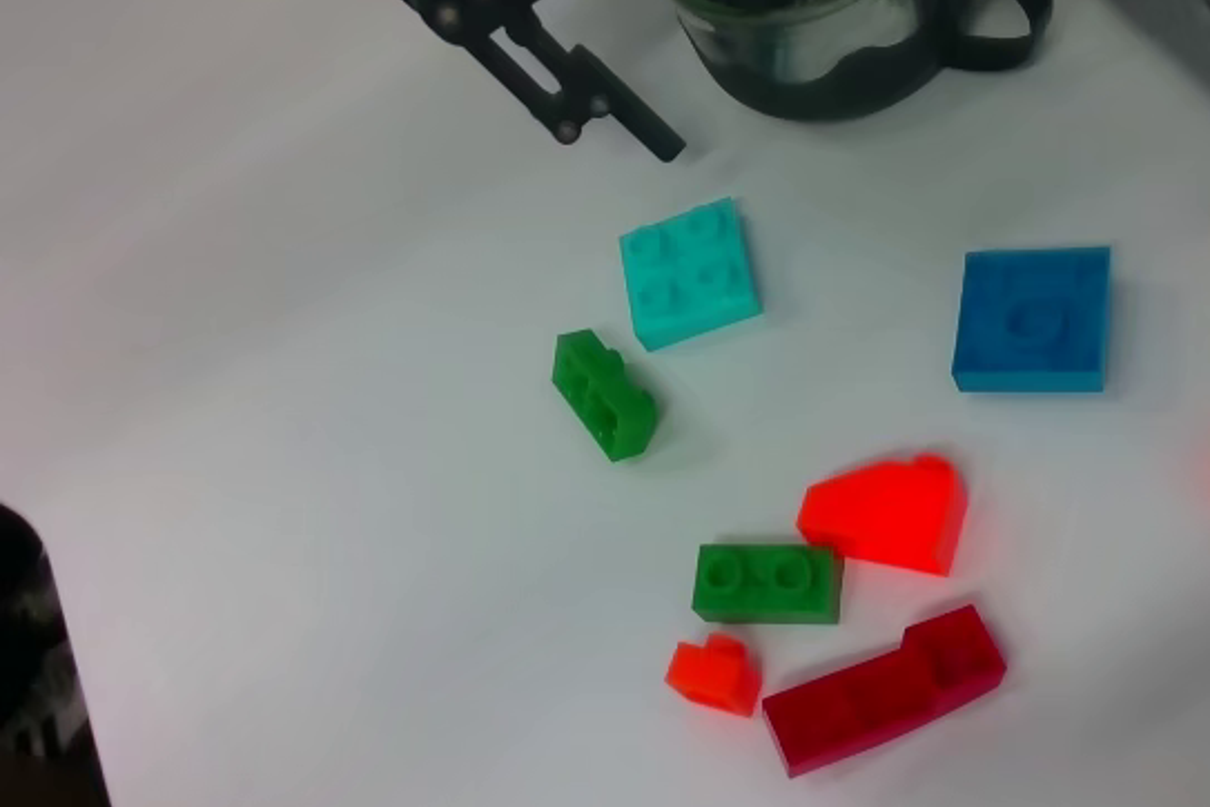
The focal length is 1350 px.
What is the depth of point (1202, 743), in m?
0.262
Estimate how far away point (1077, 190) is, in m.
0.321
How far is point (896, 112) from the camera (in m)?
0.348
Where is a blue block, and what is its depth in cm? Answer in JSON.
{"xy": [1032, 335], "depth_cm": 29.8}
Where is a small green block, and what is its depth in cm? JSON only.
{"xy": [749, 585], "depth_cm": 29.7}
